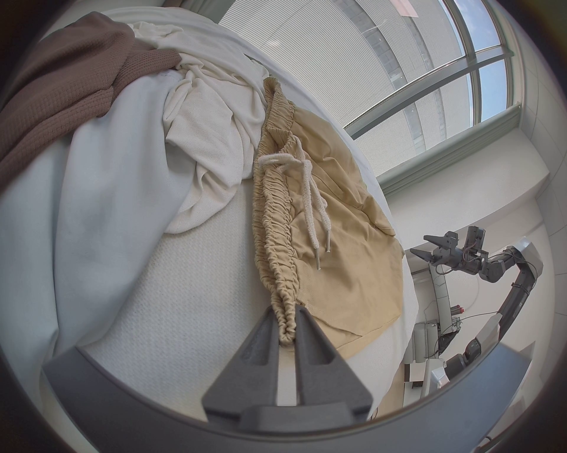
Prompt: Depth reading at the spot at (288, 151)?
A: 130 mm
B: 70 mm
C: 38 mm
D: 21 mm
Response: A

Prompt: Depth comparison between the spot at (385, 260) and the spot at (224, 90): which is farther?
A: the spot at (224, 90)
B: the spot at (385, 260)
Response: B

Prompt: please estimate depth for the spot at (242, 327)
A: 15 mm
B: 82 mm
C: 47 mm
D: 27 mm
Response: B

